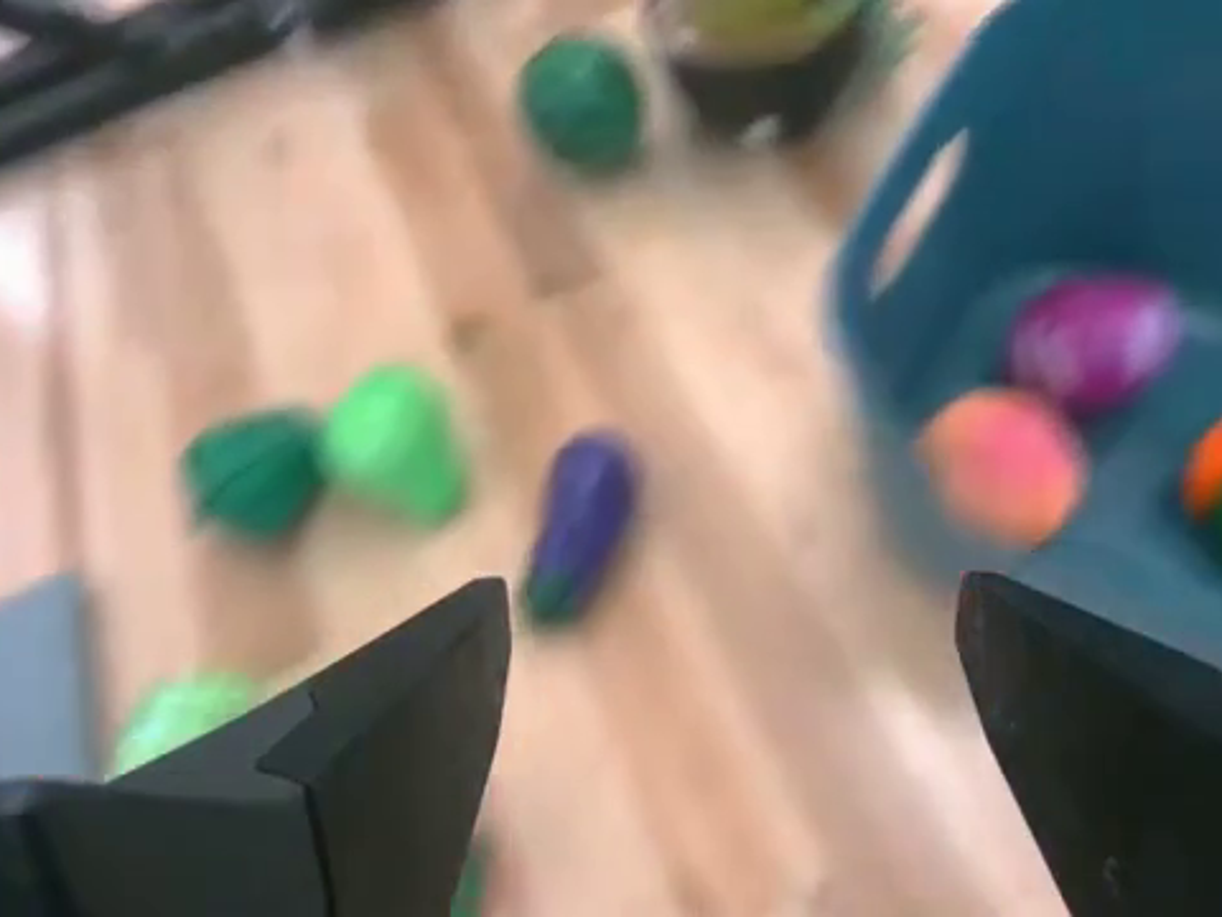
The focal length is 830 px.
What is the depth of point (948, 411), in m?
0.275
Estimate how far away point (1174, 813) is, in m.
0.068
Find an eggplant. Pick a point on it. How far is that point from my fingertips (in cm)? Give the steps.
Where the fingertips would meet: pixel (736, 605), depth ≈ 10.9 cm
Eggplant: pixel (589, 508), depth ≈ 29.3 cm
Ahead = object depth - fingertip depth = 29.3 - 10.9 = 18.4 cm
Right of the fingertips ≈ -3.4 cm
Down from the fingertips ≈ -0.3 cm
Straight-line distance = √(ahead² + right² + down²) = √(18.4² + (-3.4)² + (-0.3)²) = 18.7 cm
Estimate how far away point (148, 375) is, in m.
0.401
